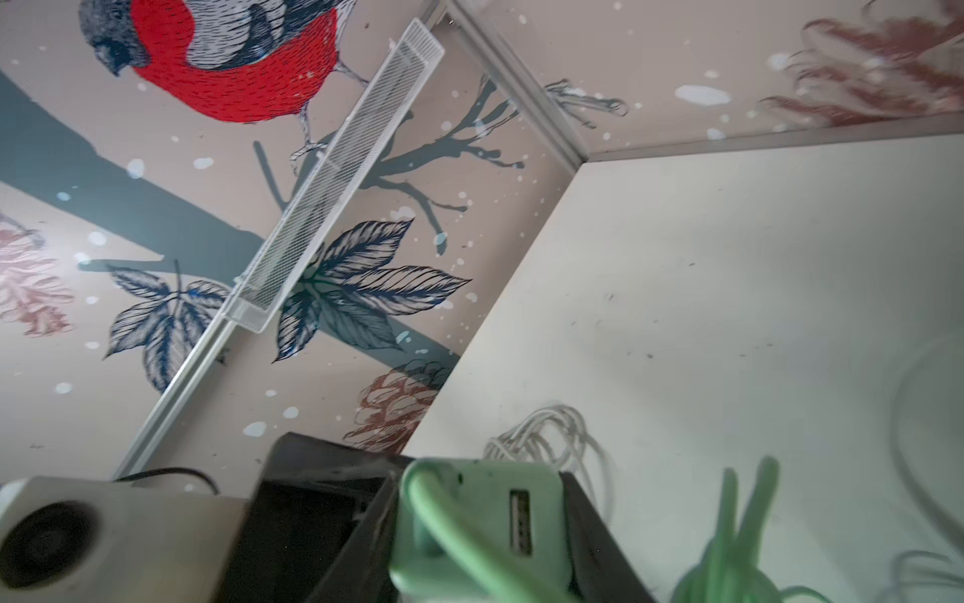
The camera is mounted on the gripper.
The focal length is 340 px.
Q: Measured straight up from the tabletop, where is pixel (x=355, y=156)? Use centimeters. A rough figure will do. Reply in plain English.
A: Relative to the tabletop, the height of pixel (x=355, y=156) is 33 cm.
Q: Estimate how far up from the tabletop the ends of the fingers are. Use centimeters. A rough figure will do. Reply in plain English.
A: The fingertips are 27 cm off the tabletop.
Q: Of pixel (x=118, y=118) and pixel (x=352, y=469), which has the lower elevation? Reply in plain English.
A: Of pixel (x=118, y=118) and pixel (x=352, y=469), pixel (x=352, y=469) is lower.
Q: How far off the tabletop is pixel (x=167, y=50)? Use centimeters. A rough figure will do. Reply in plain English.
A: Relative to the tabletop, the height of pixel (x=167, y=50) is 57 cm.
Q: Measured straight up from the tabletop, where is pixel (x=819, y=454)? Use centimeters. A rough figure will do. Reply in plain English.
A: Relative to the tabletop, the height of pixel (x=819, y=454) is 0 cm.
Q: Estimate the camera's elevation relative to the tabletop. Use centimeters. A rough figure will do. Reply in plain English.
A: The lens's height over the tabletop is 34 cm.
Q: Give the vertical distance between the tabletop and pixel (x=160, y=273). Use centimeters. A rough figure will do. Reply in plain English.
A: Measured up from the tabletop, pixel (x=160, y=273) is at 46 cm.
